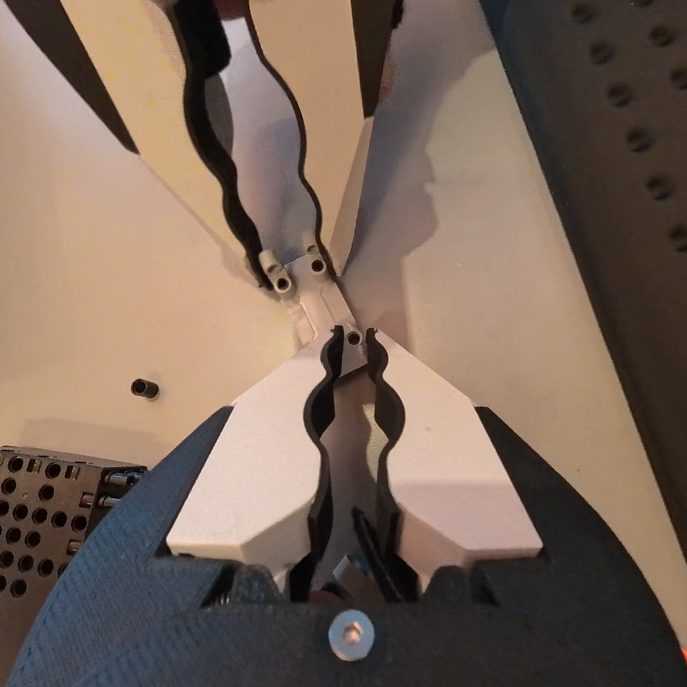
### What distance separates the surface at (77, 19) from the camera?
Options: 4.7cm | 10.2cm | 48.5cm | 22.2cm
10.2cm

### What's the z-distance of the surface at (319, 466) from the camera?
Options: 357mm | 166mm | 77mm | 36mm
77mm

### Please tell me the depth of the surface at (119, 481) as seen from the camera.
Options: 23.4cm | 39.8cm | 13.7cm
13.7cm

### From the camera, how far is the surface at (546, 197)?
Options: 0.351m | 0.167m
0.167m

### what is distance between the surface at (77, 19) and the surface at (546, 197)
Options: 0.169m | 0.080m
0.169m

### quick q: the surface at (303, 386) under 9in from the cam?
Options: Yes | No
Yes

